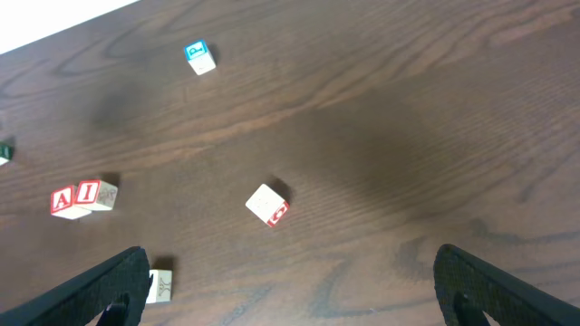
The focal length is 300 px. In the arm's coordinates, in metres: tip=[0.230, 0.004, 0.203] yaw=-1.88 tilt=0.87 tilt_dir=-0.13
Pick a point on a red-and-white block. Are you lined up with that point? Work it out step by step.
Red-and-white block: at (266, 204)
Spot straight below the gripper: (332, 286)
Offset right in the picture ≈ -0.060 m
Offset up in the picture ≈ 0.076 m
Picture right, in the arm's axes = (cos(yaw), sin(yaw)) = (cos(-1.88), sin(-1.88)) = (-0.304, -0.953)
Picture up, in the arm's axes = (-sin(yaw), cos(yaw)) = (0.953, -0.304)
Move = offset right · picture right + offset up · picture up = -0.060 · (-0.304, -0.953) + 0.076 · (0.953, -0.304) = (0.091, 0.034) m
New position = tip + move = (0.230, 0.004) + (0.091, 0.034) = (0.321, 0.038) m
Distance to move = √(0.091² + 0.034²) = 0.097 m
Lined up (within 0.02 m)? 0.097 ≥ 0.02, so no
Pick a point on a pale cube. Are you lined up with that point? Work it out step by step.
Pale cube: at (159, 290)
Spot straight below the gripper: (332, 286)
Offset right in the picture ≈ -0.171 m
Offset up in the picture ≈ -0.005 m
Picture right, in the arm's axes = (cos(yaw), sin(yaw)) = (cos(-1.88), sin(-1.88)) = (-0.304, -0.953)
Picture up, in the arm's axes = (-sin(yaw), cos(yaw)) = (0.953, -0.304)
Move = offset right · picture right + offset up · picture up = -0.171 · (-0.304, -0.953) + (-0.005) · (0.953, -0.304) = (0.047, 0.164) m
New position = tip + move = (0.230, 0.004) + (0.047, 0.164) = (0.277, 0.168) m
Distance to move = √(0.047² + 0.164²) = 0.171 m
Lined up (within 0.02 m)? 0.171 ≥ 0.02, so no
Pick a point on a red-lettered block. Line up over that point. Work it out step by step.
Red-lettered block: at (63, 208)
Spot straight below the gripper: (332, 286)
Offset right in the picture ≈ -0.308 m
Offset up in the picture ≈ 0.081 m
Picture right, in the arm's axes = (cos(yaw), sin(yaw)) = (cos(-1.88), sin(-1.88)) = (-0.304, -0.953)
Picture up, in the arm's axes = (-sin(yaw), cos(yaw)) = (0.953, -0.304)
Move = offset right · picture right + offset up · picture up = -0.308 · (-0.304, -0.953) + 0.081 · (0.953, -0.304) = (0.171, 0.269) m
New position = tip + move = (0.230, 0.004) + (0.171, 0.269) = (0.401, 0.273) m
Distance to move = √(0.171² + 0.269²) = 0.319 m
Lined up to begin with (within 0.02 m)? 0.319 ≥ 0.02, so no
